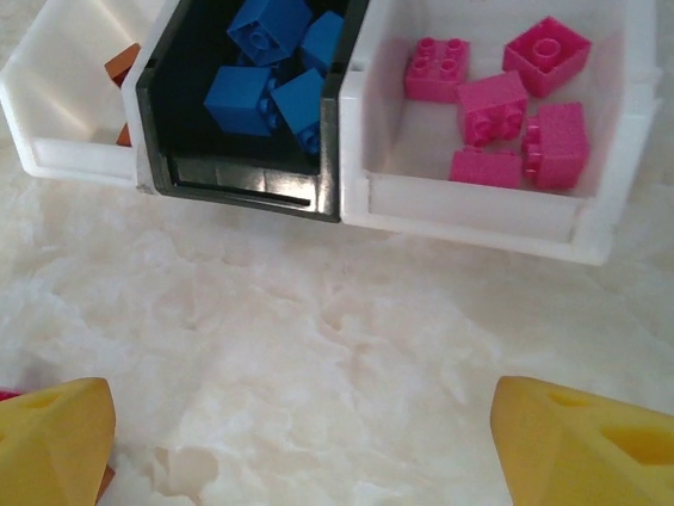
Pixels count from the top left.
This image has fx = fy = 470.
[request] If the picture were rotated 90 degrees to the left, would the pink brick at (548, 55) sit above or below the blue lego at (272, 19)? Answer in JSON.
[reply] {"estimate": "above"}
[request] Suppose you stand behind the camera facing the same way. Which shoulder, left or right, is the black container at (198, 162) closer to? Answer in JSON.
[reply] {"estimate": "left"}
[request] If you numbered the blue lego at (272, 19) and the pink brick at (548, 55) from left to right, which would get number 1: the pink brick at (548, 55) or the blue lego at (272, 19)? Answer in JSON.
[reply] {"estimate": "the blue lego"}
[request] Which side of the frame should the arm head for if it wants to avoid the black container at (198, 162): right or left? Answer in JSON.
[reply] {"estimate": "right"}
